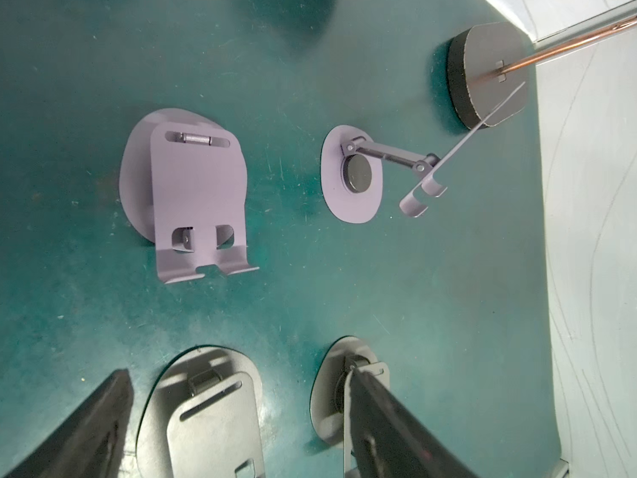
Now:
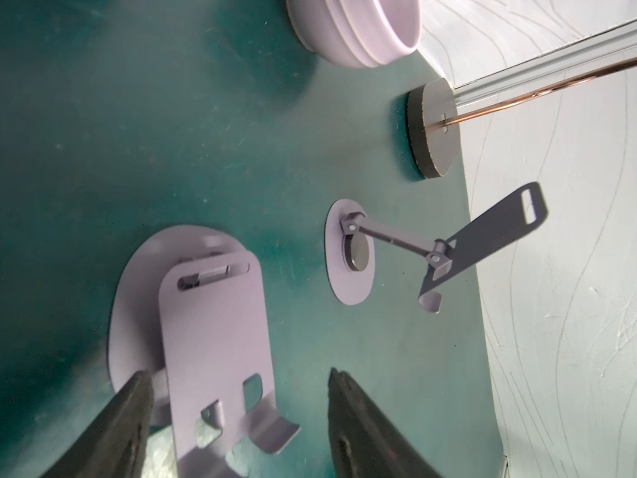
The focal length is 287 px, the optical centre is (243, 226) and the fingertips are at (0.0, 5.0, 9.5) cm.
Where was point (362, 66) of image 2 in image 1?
out of view
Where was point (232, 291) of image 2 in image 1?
[212, 155]
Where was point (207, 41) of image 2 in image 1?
out of view
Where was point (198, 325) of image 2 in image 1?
[180, 171]
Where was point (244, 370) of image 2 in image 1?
[218, 219]
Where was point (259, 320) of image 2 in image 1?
[235, 187]
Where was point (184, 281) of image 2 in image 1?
[171, 135]
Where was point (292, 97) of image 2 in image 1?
[296, 25]
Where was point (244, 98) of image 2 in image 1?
[245, 21]
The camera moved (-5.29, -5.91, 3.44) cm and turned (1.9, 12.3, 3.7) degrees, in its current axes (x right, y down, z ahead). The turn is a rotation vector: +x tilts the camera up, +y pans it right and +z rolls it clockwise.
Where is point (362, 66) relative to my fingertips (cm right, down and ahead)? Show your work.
In image 1: out of view, so can't triangulate
Depth by eye ≈ 20.4 cm
Right of the camera ≈ 8.5 cm
Down from the camera ≈ -10.7 cm
From the fingertips = (right, down, depth) - fingertips = (8.5, -10.7, 20.4) - (0.0, 5.0, 9.5) = (8.5, -15.7, 10.9) cm
Between the fingers? no
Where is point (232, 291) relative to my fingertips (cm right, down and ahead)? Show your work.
In image 1: (212, 155)
Lens distortion: small, but non-square pixels can throw off triangulation
Depth by eye ≈ 13.3 cm
Right of the camera ≈ -0.5 cm
Down from the camera ≈ 2.8 cm
From the fingertips = (right, down, depth) - fingertips = (-0.5, 2.8, 13.3) - (0.0, 5.0, 9.5) = (-0.5, -2.2, 3.8) cm
Between the fingers? no
